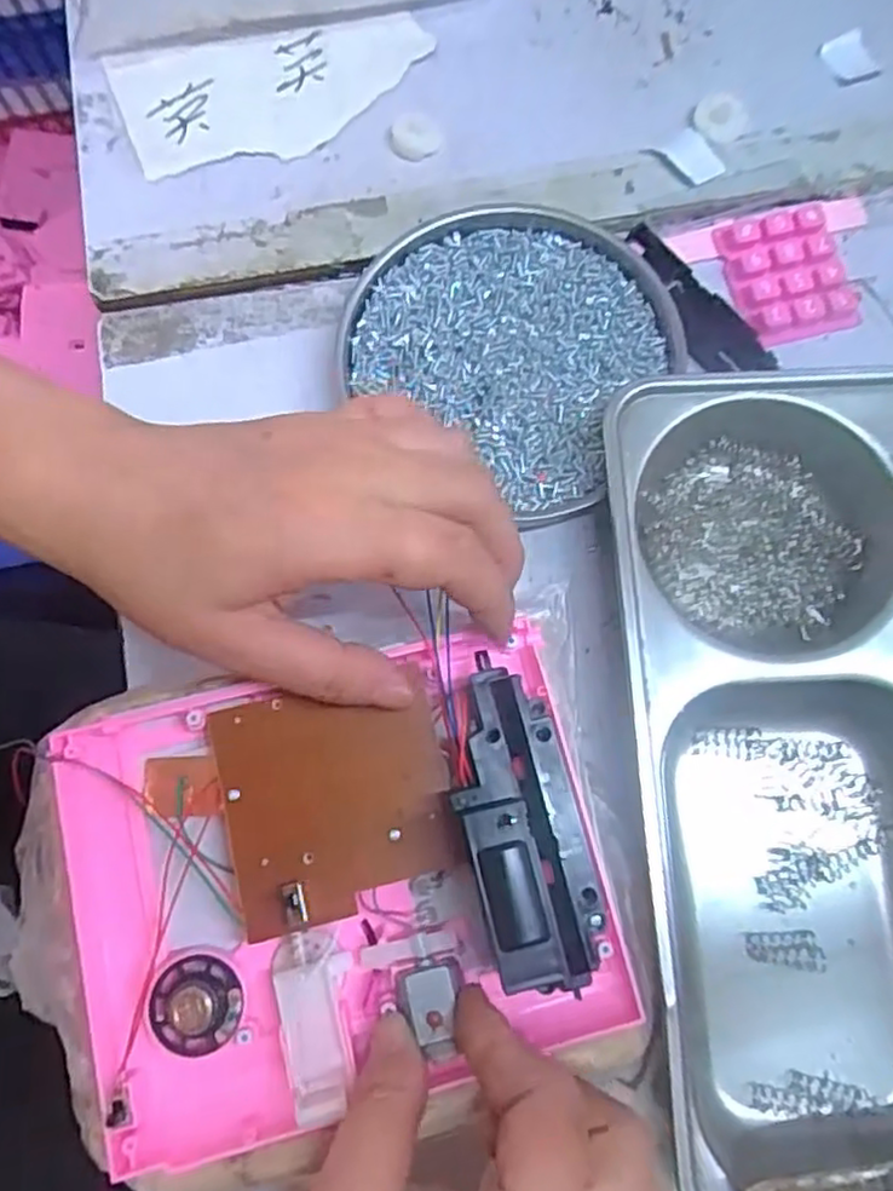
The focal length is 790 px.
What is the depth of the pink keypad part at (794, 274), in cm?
34.0
